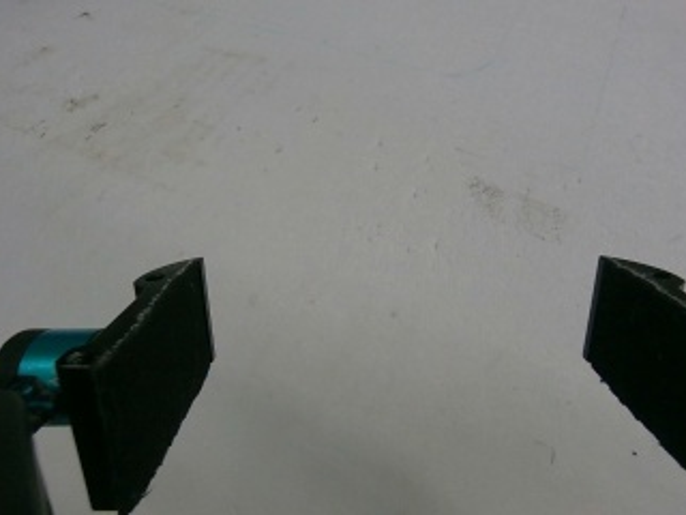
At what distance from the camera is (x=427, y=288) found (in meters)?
0.20

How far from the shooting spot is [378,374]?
182 millimetres

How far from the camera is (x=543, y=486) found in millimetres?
157

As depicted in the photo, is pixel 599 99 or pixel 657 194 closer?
pixel 657 194

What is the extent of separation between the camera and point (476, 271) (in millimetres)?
209

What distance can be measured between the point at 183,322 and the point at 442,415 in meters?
0.12

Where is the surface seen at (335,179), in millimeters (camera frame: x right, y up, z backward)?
(-4, 41, -244)

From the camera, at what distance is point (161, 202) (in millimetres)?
237

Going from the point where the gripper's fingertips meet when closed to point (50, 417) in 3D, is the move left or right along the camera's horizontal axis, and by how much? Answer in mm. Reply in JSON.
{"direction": "left", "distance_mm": 54}

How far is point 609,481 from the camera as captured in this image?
0.516 feet

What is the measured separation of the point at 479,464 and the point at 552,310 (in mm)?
74

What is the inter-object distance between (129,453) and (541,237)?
0.20 meters

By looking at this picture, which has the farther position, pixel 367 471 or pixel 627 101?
pixel 627 101

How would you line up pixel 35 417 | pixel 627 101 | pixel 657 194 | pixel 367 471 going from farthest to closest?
pixel 627 101 → pixel 657 194 → pixel 367 471 → pixel 35 417

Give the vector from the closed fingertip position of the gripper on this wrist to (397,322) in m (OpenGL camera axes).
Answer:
(0.013, -0.019, -0.082)

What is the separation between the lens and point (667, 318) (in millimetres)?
77

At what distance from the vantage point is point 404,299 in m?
0.20

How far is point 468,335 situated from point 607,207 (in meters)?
0.11

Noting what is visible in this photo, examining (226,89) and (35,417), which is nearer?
(35,417)

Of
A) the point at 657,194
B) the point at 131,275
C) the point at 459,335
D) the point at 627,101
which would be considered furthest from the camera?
the point at 627,101

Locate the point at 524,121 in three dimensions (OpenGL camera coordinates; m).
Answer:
(0.106, 0.079, -0.270)

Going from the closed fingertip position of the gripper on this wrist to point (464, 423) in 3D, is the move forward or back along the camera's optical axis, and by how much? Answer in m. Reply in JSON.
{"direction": "forward", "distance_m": 0.058}

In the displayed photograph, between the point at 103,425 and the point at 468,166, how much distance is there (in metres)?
0.22

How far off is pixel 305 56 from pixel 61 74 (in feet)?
0.53

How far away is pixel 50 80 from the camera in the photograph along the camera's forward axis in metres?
0.30

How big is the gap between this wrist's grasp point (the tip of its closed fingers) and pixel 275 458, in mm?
88

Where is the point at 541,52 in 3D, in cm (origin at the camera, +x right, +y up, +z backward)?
(13.4, 13.8, -31.1)
